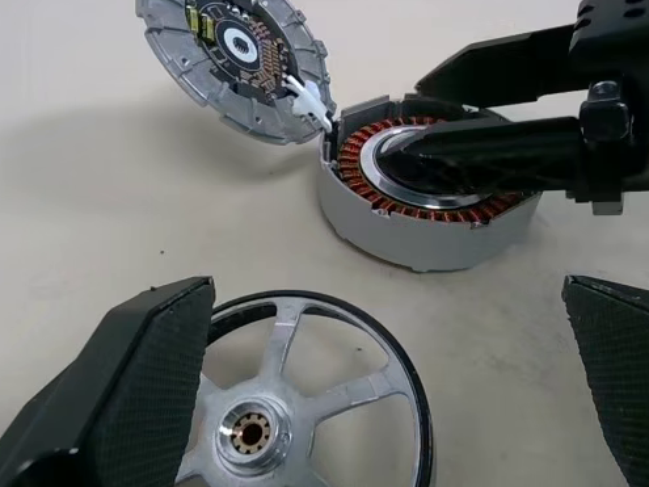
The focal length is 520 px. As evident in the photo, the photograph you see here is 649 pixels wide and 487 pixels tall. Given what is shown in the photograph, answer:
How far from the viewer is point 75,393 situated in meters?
0.065

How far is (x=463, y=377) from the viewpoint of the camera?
0.530 feet

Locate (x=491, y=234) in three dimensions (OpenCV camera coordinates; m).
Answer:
(0.059, -0.003, 0.180)

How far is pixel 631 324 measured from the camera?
79mm

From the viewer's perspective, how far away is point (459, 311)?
181mm

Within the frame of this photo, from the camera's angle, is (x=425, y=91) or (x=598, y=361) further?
(x=425, y=91)

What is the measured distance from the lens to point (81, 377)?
0.067 meters

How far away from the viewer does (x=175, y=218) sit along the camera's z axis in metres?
0.214

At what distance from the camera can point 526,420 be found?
5.93 inches

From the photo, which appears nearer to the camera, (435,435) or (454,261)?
(435,435)

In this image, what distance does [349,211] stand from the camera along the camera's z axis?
0.190 meters

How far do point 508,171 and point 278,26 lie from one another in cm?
11.7

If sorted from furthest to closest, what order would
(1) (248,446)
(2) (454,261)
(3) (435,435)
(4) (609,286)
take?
1. (2) (454,261)
2. (3) (435,435)
3. (1) (248,446)
4. (4) (609,286)

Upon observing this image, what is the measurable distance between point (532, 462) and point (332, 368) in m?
0.064

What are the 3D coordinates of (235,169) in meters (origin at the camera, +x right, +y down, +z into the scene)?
(-0.040, -0.034, 0.239)

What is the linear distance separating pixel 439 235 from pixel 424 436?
0.078 metres

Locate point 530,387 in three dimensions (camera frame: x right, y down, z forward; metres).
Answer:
(0.065, 0.045, 0.158)

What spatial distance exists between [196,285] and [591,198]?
134mm

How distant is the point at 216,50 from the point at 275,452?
0.145 metres

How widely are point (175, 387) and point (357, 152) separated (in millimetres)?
149

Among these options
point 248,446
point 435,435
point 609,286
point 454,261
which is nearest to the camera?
point 609,286

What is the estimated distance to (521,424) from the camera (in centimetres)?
14.9

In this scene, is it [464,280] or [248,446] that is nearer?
[248,446]
